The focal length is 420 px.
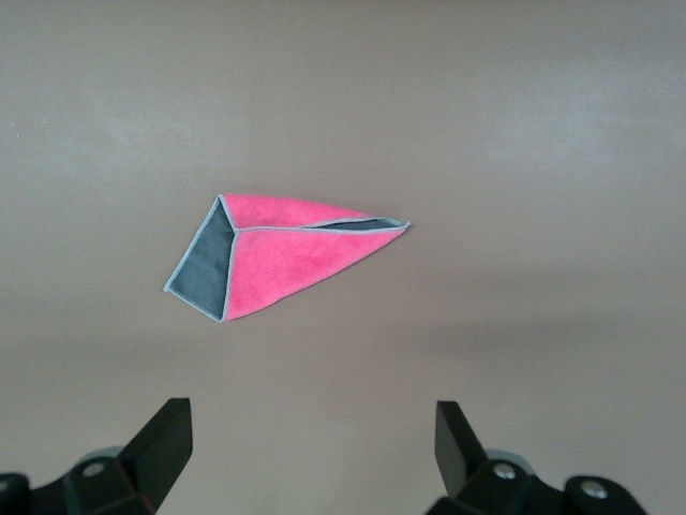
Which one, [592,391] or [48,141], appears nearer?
[48,141]

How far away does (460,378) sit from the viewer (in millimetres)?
593

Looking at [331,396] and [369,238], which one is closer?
[369,238]

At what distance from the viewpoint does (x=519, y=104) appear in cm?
53.4

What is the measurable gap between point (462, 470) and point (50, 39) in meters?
0.646

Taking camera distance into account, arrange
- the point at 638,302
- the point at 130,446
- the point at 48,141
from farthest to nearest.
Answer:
the point at 638,302
the point at 48,141
the point at 130,446

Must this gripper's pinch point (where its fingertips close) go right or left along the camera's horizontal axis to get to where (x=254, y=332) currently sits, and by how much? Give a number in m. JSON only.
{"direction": "left", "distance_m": 0.115}

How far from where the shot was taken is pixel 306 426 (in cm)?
59.9

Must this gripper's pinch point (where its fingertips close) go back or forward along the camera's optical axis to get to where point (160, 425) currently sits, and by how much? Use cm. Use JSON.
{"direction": "back", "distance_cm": 3.6}

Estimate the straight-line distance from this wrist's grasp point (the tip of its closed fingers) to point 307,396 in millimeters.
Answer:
451

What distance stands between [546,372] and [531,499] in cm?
56.5

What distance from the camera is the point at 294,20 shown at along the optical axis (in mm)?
511

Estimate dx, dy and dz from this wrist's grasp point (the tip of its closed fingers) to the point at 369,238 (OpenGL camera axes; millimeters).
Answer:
(42, 87, -391)

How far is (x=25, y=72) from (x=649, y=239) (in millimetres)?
844

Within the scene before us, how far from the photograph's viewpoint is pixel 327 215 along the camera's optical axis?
54.9 centimetres

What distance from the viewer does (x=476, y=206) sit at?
1.818ft

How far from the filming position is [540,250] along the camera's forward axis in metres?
0.566

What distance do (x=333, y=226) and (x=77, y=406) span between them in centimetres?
44.5

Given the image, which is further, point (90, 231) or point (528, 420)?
point (528, 420)

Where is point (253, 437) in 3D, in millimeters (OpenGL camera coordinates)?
(-134, -258, -599)

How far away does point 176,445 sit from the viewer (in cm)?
13.6

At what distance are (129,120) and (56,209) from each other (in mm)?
153

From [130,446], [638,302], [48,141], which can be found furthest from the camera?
[638,302]

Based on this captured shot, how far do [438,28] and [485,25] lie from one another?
0.192 ft

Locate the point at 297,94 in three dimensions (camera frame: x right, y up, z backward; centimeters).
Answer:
(-6.1, 20.8, -52.5)

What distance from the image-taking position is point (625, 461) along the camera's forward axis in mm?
621

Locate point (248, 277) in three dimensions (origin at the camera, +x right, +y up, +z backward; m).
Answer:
(-0.132, -0.024, -0.560)
